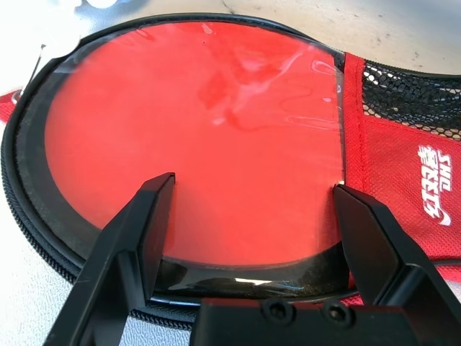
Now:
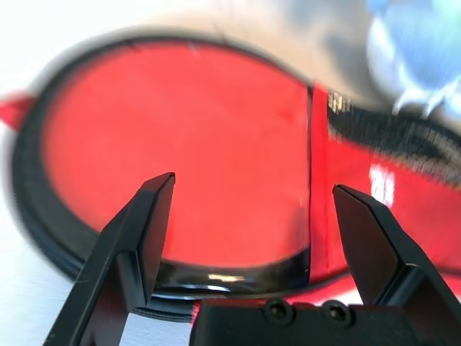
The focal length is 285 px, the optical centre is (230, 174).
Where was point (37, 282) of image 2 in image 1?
[38, 285]
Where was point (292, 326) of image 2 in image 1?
on the gripper
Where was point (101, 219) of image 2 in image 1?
[104, 214]
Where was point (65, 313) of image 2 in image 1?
on the gripper
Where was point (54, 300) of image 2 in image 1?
[57, 305]
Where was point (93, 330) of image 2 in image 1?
on the gripper
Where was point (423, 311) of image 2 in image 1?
on the gripper
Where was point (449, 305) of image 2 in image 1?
on the gripper
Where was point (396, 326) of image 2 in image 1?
on the gripper
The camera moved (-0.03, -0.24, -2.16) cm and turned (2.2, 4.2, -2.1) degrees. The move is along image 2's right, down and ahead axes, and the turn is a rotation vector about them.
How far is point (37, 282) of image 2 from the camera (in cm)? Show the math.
Same point in image 1: (38, 285)
Lens distortion: small
Corrected for the turn = (38, 285) rotated by (-2.2, -4.2, 2.1) degrees = (-2, 296)
Disparity in x = -2 - 37 = -39 px
Pixels from centre = -2 - 230 = -232 px
Depth = (focal length × move right - pixels from centre × move ahead) / disparity = (285 × (-0.03) - (-232) × (-2.16)) / (-39) = (-8.55 - 501.12) / (-39) = -509.67 / (-39) = 13.1 cm
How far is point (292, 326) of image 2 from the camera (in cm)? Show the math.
Same point in image 1: it moves with the camera, so can't triangulate
Depth ≈ 5.6 cm
